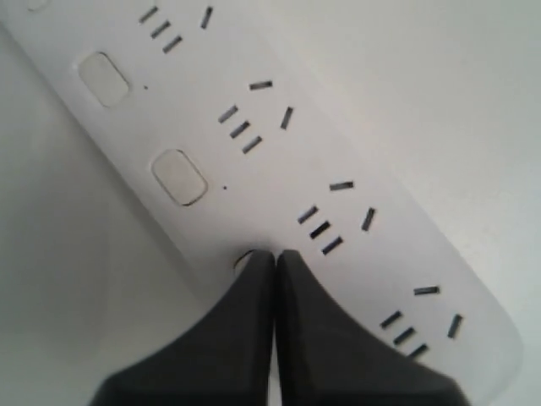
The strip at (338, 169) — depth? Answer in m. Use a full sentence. Relative to the camera, the strip at (338, 169) sits at a depth of 0.131 m.
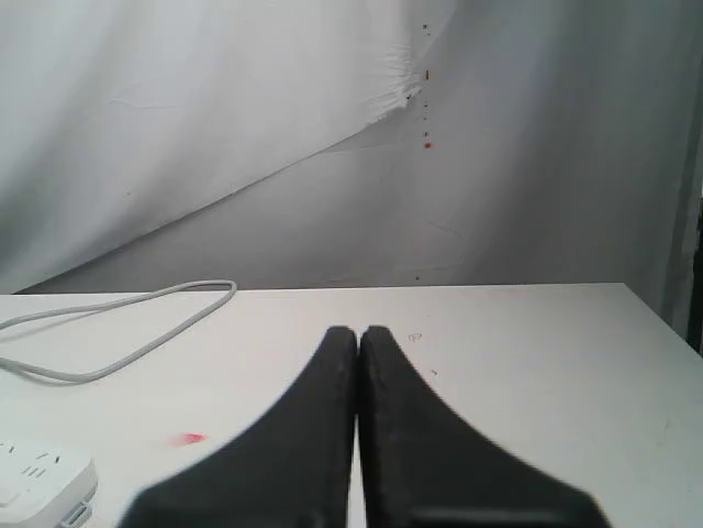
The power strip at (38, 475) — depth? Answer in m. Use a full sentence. Relative to the camera, the power strip at (38, 475) sits at a depth of 0.375 m.
